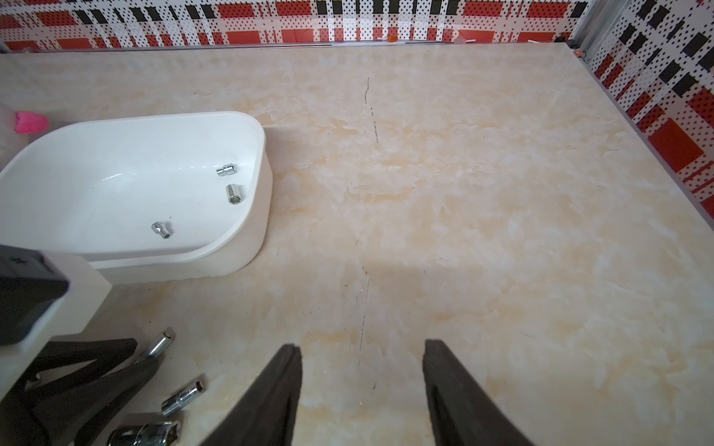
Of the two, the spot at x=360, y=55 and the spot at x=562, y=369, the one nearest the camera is the spot at x=562, y=369.
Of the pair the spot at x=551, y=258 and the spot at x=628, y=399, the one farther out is the spot at x=551, y=258.
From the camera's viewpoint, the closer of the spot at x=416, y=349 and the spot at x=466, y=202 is the spot at x=416, y=349.
